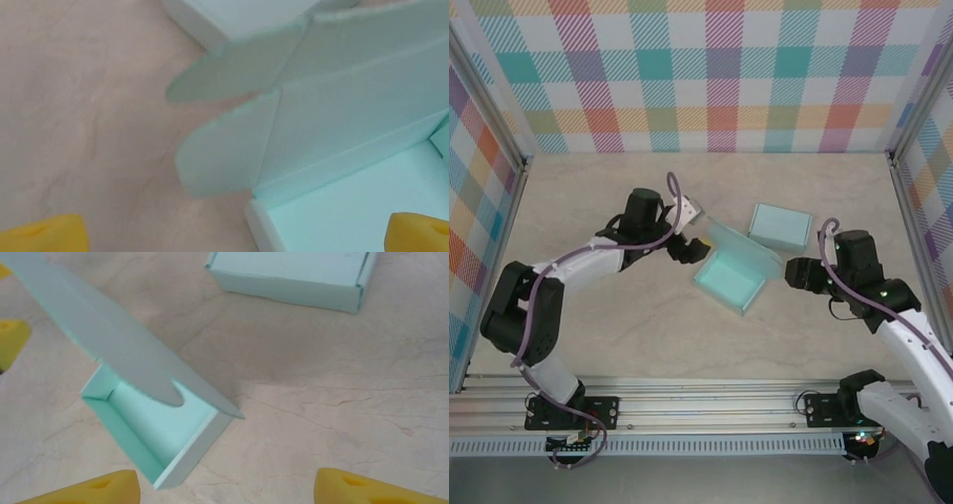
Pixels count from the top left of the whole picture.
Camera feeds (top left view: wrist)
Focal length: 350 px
### Report the depth value at the tray seen at (371, 220). (Unit: cm) A rough figure will do. Just the number.
22

### If the gripper were to line up with the tray seen at (371, 220), would it shift left or right?
right

### Am I to the right of the lid seen at (381, 78), meaning I should slide left?
no

### distance from camera to the lid seen at (381, 78)? (Unit: cm) A rough figure will do. Just the number.
13

